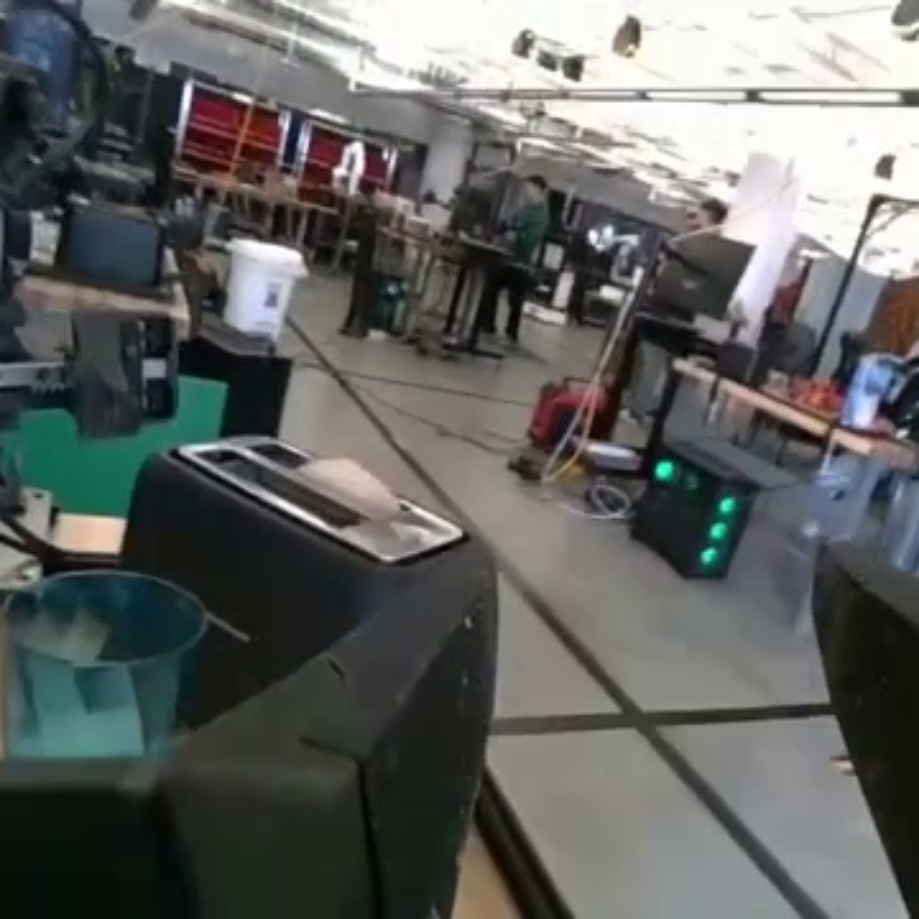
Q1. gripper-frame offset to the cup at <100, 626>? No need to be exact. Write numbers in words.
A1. Left: twenty-five centimetres; down: eighteen centimetres; forward: twenty-eight centimetres.

